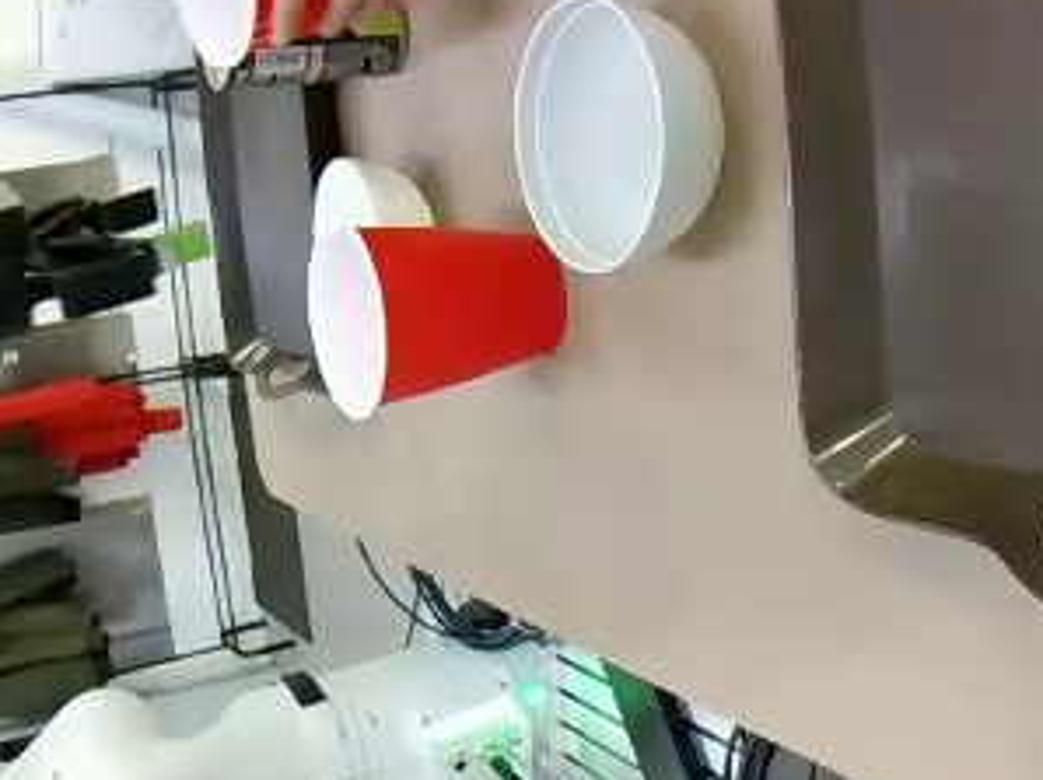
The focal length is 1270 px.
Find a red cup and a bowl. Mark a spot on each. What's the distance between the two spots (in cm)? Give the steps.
Red cup: pixel (421, 313), depth ~ 57.0 cm
Bowl: pixel (621, 127), depth ~ 53.7 cm
Offset in the image plane ~ 11.9 cm
Depth offset = 57.0 - 53.7 = 3.3 cm
Distance = sqrt(offset in the image plane**2 + depth offset**2) = sqrt(11.9**2 + 3.3**2) = 12.3 cm
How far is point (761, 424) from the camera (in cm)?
51.0
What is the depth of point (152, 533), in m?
4.163
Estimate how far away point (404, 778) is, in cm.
105.4
